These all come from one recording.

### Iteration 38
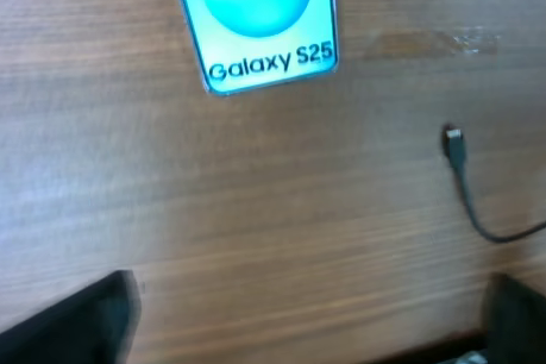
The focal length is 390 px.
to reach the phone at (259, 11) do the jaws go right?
no

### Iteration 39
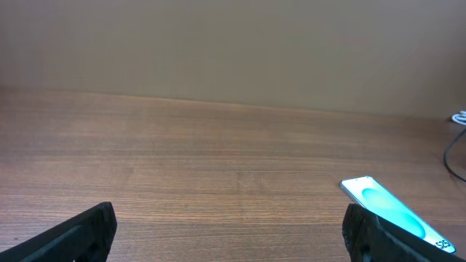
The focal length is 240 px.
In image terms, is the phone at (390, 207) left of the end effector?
no
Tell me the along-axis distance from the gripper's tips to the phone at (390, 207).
Still 7.6 inches.
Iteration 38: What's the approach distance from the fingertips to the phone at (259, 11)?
The phone at (259, 11) is 4.7 inches ahead.
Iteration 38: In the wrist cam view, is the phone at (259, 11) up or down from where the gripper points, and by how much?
Shift 2.1 inches up to line up.
